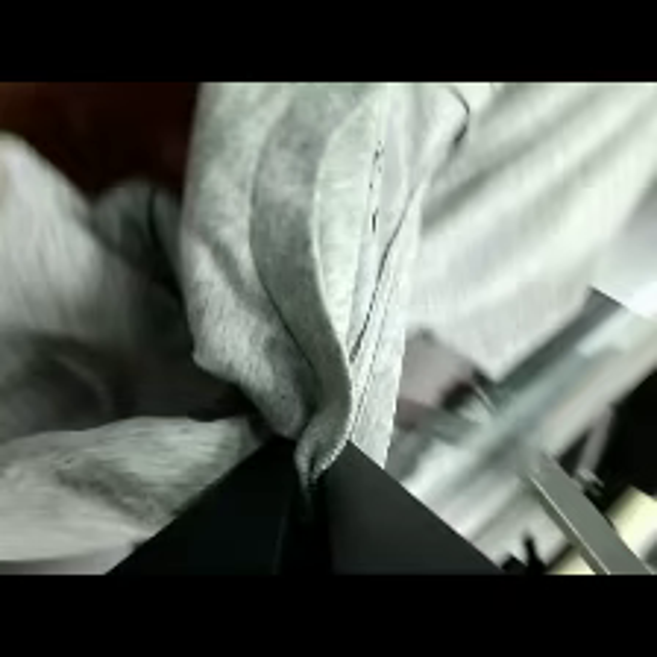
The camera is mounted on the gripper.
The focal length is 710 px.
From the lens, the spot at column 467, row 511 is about 57.9 centimetres away.
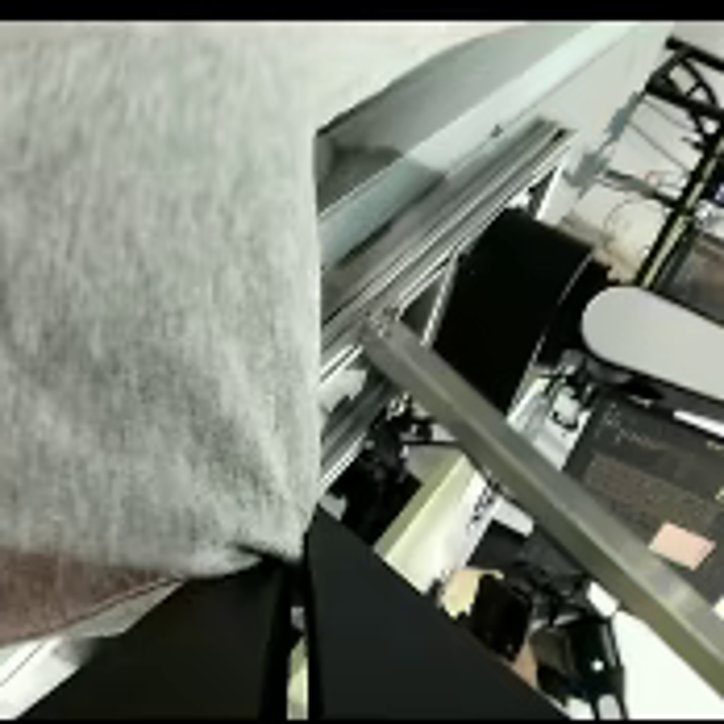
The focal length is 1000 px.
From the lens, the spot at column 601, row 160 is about 115.7 centimetres away.
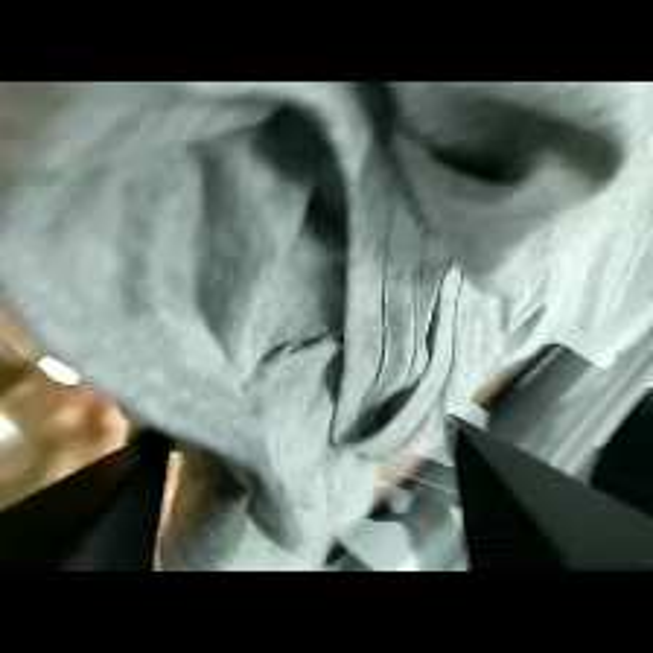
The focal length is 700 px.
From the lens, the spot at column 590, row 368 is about 50.6 centimetres away.
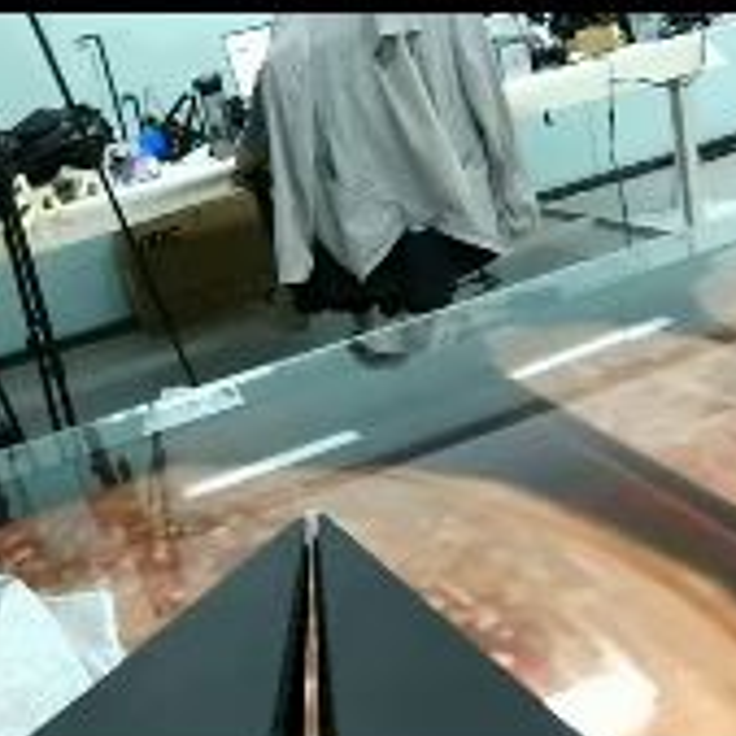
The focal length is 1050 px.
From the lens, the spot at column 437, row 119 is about 215.4 centimetres away.
